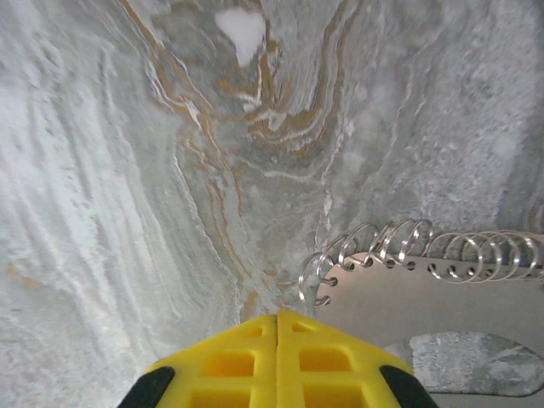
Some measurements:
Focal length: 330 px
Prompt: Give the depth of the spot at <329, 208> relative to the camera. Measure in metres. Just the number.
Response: 0.141

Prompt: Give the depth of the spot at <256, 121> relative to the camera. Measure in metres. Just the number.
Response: 0.134

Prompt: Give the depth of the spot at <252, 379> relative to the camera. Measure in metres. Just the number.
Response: 0.061

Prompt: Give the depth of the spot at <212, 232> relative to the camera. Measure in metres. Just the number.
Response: 0.135

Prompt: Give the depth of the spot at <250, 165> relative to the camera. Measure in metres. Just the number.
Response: 0.135

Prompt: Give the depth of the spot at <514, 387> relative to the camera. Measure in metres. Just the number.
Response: 0.162

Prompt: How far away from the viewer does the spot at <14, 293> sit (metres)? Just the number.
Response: 0.126

